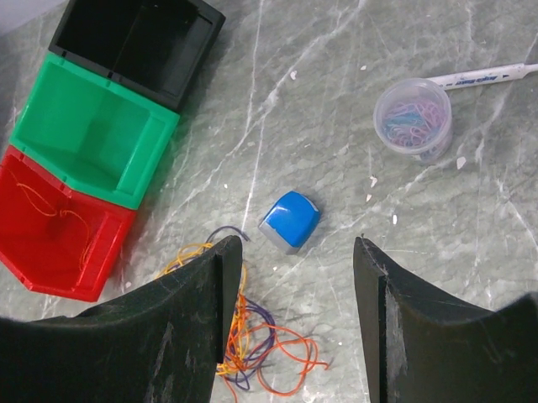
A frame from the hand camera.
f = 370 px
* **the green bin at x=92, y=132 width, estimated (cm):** 12
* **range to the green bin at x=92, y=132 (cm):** 50
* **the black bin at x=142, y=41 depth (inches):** 19
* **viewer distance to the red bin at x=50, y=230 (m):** 0.51
